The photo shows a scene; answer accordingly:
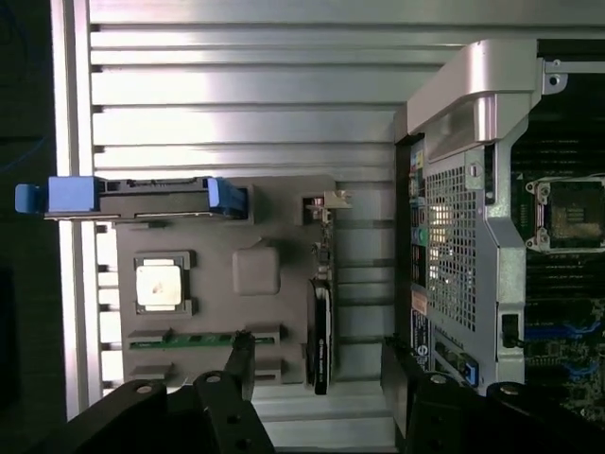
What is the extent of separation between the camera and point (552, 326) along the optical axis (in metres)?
0.37

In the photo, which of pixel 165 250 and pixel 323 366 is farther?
pixel 165 250

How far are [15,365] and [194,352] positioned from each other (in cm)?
127.8

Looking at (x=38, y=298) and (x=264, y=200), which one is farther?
(x=38, y=298)

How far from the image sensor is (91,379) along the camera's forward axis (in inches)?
14.79

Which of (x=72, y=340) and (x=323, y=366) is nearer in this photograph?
(x=323, y=366)

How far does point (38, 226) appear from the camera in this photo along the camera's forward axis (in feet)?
4.04

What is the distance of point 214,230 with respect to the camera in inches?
14.54

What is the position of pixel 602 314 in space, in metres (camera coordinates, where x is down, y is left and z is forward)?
(0.084, -0.303, 0.371)

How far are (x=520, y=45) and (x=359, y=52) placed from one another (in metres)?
0.19

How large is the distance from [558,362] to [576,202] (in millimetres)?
161

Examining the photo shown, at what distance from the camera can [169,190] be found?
21.9 cm

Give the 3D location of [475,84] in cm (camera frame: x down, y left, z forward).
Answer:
(-8.5, -10.0, 21.3)

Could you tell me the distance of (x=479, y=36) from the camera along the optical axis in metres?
0.37

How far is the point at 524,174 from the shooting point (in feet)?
1.19

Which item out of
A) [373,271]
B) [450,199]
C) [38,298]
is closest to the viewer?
[450,199]

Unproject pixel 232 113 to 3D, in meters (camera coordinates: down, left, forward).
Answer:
(-0.119, 0.070, 0.373)

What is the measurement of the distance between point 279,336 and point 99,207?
19.9cm

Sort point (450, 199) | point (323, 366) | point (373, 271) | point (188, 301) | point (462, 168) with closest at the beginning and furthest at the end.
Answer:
1. point (462, 168)
2. point (450, 199)
3. point (323, 366)
4. point (188, 301)
5. point (373, 271)

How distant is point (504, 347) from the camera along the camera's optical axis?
0.22 metres

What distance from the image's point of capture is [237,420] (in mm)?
84

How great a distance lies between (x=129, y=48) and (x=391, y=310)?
0.38 meters

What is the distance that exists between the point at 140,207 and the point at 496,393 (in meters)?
0.20
